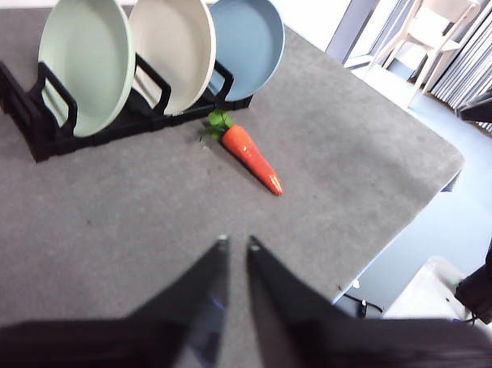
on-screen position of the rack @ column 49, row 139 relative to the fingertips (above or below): above
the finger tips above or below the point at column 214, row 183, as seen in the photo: below
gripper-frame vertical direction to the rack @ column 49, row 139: down
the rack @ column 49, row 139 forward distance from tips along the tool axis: 36 centimetres
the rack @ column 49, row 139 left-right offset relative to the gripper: 25 centimetres to the left
